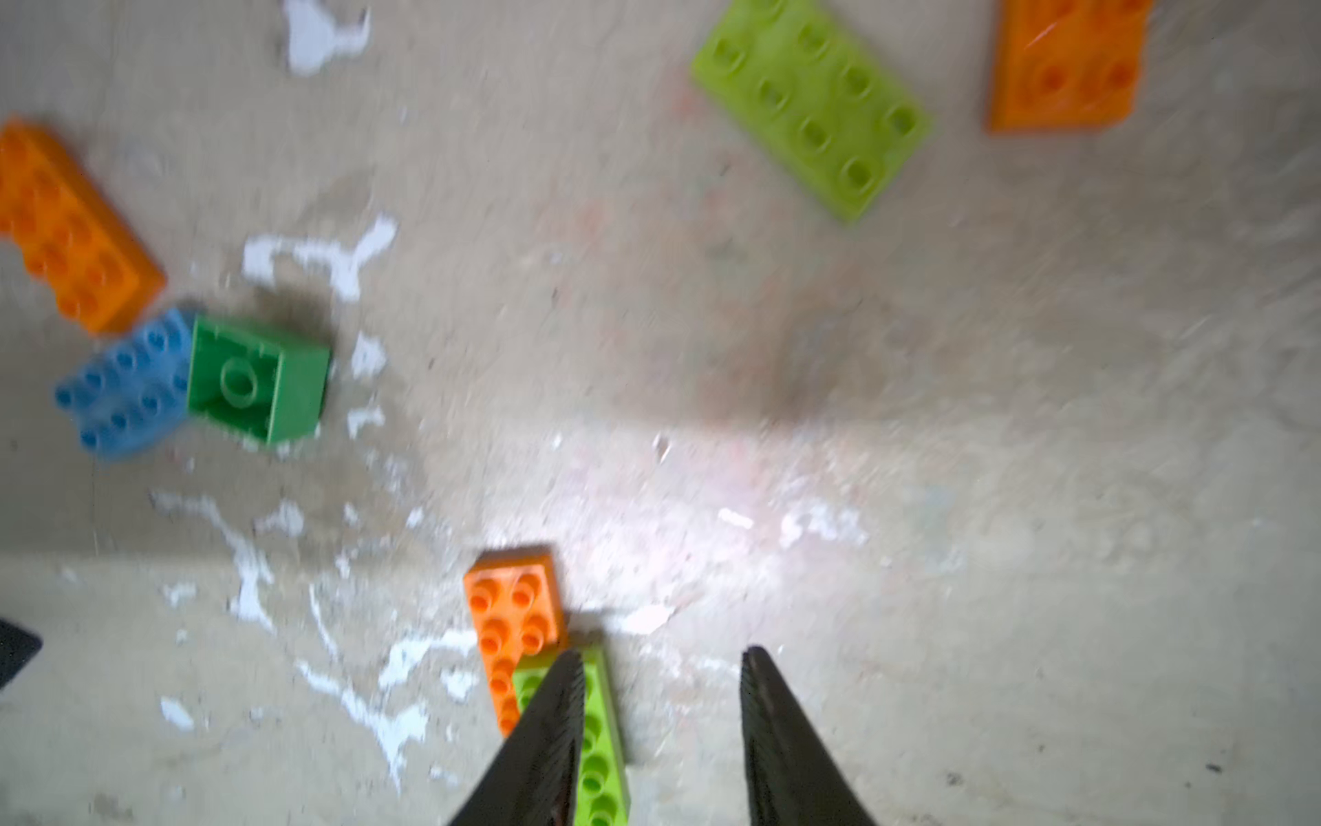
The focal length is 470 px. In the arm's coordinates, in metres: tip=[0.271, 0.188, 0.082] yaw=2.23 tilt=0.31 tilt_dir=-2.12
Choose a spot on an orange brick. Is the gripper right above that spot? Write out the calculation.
Orange brick: pixel (1070, 44)
Where the gripper would land: (684, 523)
Offset right in the picture ≈ 0.100 m
Offset up in the picture ≈ 0.134 m
Picture right, in the arm's axes = (cos(yaw), sin(yaw)) = (cos(2.23), sin(2.23)) = (-0.612, 0.790)
Picture up, in the arm's axes = (-sin(yaw), cos(yaw)) = (-0.790, -0.612)
Move = offset right × picture right + offset up × picture up = 0.100 × (-0.612, 0.790) + 0.134 × (-0.790, -0.612) = (-0.167, -0.003) m
New position = tip + move = (0.271, 0.188) + (-0.167, -0.003) = (0.104, 0.185) m
Length of the move = √((-0.167)² + (-0.003)²) = 0.167 m
Lined up (within 0.02 m)? 0.167 ≥ 0.02, so no
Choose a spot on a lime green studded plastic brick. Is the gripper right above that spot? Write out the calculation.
Lime green studded plastic brick: pixel (786, 70)
Where the gripper would land: (684, 523)
Offset right in the picture ≈ 0.027 m
Offset up in the picture ≈ 0.132 m
Picture right, in the arm's axes = (cos(yaw), sin(yaw)) = (cos(2.23), sin(2.23)) = (-0.612, 0.790)
Picture up, in the arm's axes = (-sin(yaw), cos(yaw)) = (-0.790, -0.612)
Move = offset right × picture right + offset up × picture up = 0.027 × (-0.612, 0.790) + 0.132 × (-0.790, -0.612) = (-0.121, -0.059) m
New position = tip + move = (0.271, 0.188) + (-0.121, -0.059) = (0.150, 0.129) m
Length of the move = √((-0.121)² + (-0.059)²) = 0.135 m
Lined up (within 0.02 m)? 0.135 ≥ 0.02, so no
